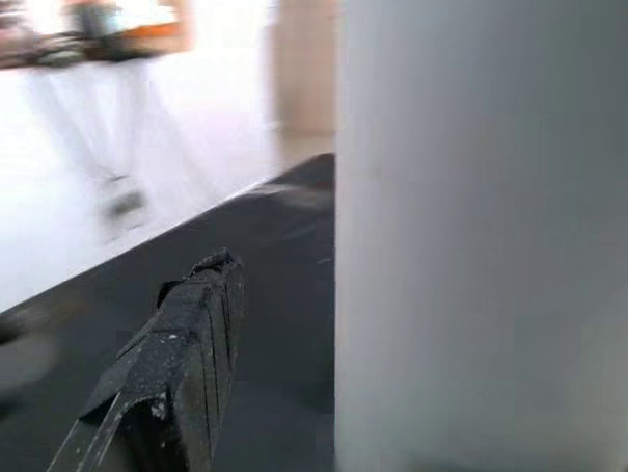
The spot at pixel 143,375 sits 0.064 metres from the camera.
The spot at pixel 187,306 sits 0.078 metres from the camera.
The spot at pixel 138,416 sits 0.060 metres from the camera.
